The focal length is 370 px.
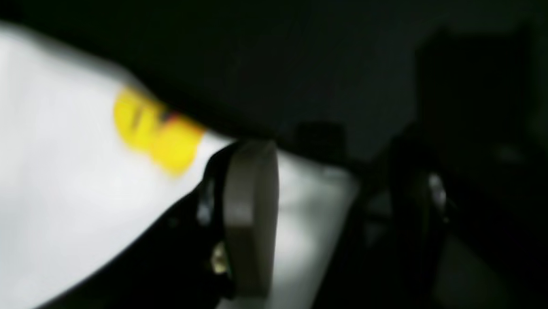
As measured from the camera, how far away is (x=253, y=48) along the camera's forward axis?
0.523 feet

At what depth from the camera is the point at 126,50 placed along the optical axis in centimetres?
17.6

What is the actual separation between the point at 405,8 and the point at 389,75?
0.091 ft

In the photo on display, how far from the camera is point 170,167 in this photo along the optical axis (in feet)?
0.529

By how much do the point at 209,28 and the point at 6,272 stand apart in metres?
0.137

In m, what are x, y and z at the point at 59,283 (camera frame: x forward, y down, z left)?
(0.169, 0.055, 0.089)

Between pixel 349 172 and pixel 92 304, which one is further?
pixel 349 172

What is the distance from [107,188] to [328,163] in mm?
95

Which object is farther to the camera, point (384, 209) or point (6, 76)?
point (6, 76)

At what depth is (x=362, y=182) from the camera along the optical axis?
140 millimetres

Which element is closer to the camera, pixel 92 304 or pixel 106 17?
pixel 92 304

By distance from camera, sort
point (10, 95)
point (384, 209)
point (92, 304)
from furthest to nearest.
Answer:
point (10, 95) → point (384, 209) → point (92, 304)

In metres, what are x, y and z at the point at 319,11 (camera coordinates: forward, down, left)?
(0.153, -0.058, -0.019)

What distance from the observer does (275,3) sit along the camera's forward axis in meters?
0.159

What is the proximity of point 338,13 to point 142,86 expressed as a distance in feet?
0.293

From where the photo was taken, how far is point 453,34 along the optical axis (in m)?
0.137

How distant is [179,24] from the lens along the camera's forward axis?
0.558 feet

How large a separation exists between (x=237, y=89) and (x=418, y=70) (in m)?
0.073

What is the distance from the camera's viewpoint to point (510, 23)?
0.432 feet

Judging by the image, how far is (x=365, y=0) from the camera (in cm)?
14.9

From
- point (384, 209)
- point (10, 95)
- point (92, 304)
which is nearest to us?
point (92, 304)

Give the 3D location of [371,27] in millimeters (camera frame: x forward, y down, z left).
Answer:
(147, -51, -39)

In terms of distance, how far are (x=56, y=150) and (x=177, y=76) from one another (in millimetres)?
62
